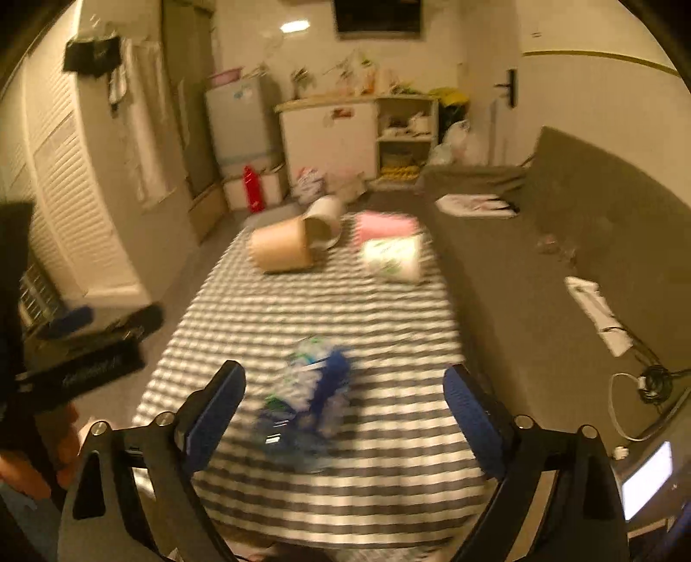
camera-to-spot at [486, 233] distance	34 inches
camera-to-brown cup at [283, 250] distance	15 inches
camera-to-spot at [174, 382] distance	11 inches
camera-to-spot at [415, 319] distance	13 inches
